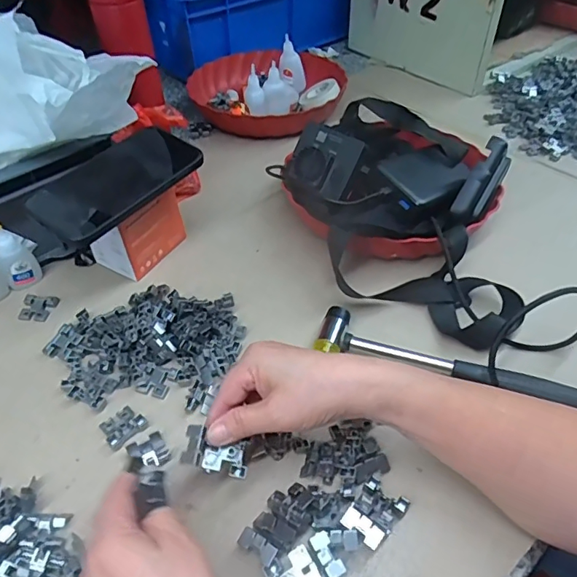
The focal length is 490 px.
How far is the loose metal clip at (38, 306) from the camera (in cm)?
49.7
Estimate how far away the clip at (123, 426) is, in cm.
40.0
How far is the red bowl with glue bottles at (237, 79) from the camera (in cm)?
76.9
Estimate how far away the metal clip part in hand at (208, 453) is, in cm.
34.3
